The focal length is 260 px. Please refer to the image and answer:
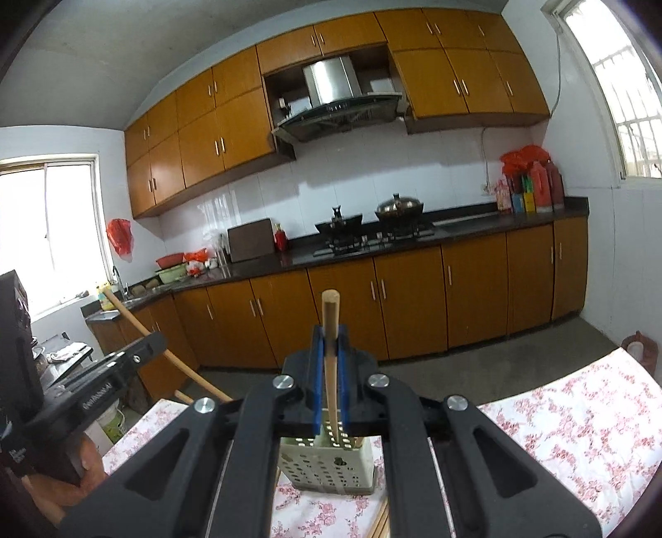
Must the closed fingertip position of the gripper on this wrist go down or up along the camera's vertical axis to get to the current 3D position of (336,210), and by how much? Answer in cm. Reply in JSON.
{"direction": "up", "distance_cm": 40.1}

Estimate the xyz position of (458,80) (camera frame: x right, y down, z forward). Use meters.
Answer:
(0.828, -1.228, 1.140)

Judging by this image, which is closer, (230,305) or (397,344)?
(397,344)

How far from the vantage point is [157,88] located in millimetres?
1655

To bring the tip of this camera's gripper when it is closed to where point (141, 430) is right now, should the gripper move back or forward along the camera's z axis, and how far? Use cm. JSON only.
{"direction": "forward", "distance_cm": 27.4}

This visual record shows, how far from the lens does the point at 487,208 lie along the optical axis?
162.8 cm

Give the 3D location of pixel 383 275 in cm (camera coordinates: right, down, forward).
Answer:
(28.9, 2.8, 136.3)

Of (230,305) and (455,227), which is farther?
(230,305)

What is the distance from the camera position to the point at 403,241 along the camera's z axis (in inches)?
53.07

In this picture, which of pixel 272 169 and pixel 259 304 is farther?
pixel 272 169

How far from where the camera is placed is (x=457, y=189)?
166.2cm

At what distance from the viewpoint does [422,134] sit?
1.619m

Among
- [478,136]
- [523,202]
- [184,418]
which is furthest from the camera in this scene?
[478,136]

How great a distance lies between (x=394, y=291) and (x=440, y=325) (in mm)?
357

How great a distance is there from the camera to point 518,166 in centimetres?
134.1

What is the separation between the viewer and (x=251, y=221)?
6.670 ft

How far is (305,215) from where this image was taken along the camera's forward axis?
1.931 meters

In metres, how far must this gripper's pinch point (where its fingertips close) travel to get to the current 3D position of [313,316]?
1.396

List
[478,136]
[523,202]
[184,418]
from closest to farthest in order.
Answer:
[184,418] < [523,202] < [478,136]

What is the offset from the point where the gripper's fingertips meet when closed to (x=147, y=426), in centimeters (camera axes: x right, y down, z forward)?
(-46.3, 35.7, 29.4)

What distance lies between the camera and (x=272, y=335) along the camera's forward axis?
158.9 centimetres

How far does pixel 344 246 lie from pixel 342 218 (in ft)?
0.556

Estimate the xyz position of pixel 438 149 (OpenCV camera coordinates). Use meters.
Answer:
(0.807, -0.898, 1.620)

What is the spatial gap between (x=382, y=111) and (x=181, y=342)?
7.264ft

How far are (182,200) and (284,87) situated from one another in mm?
1326

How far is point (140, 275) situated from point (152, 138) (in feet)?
4.165

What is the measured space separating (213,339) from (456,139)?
2.370 m
